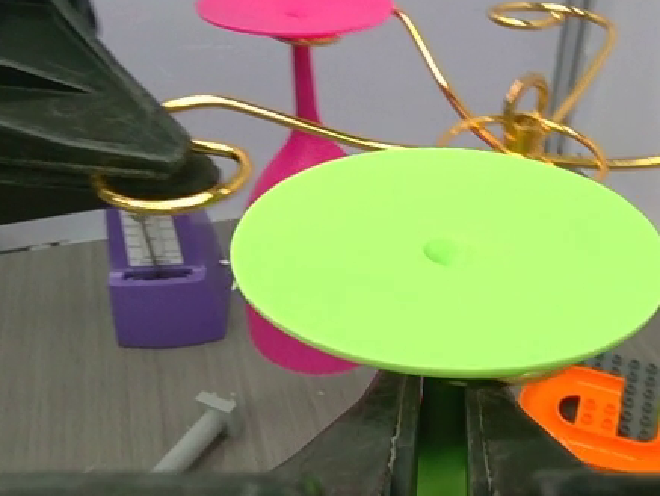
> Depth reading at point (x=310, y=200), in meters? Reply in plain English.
Looks like 0.126m.
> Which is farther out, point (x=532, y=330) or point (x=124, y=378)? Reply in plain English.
The more distant is point (x=124, y=378).
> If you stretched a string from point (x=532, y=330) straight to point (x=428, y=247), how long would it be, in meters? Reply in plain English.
Approximately 0.027m.
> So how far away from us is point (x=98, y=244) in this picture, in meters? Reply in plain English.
Point (x=98, y=244) sits about 0.765m away.
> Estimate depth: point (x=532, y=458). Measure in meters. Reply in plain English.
0.080m from the camera.
